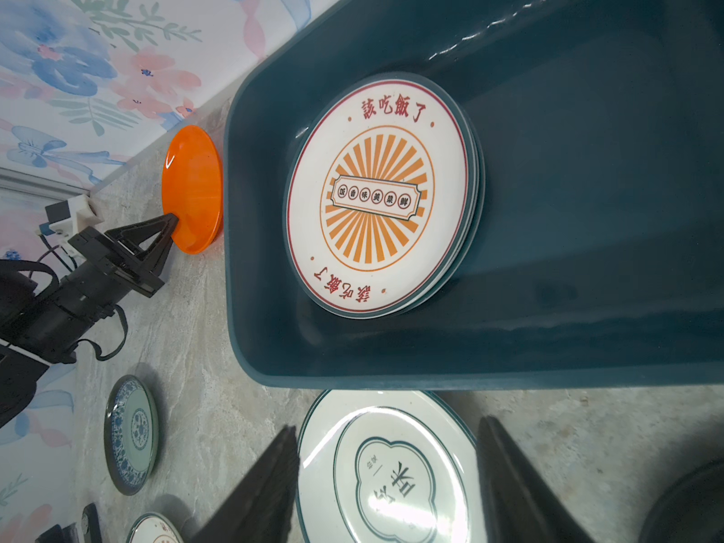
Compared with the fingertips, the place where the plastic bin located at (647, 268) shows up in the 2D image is higher.
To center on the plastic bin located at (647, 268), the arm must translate right.
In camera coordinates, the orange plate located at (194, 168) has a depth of 16.3 inches.
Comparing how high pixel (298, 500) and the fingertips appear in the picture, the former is lower.
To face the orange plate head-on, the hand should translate 10.2 inches to the left and 0.8 inches up.
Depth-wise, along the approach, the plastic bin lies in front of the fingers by 3.8 inches.
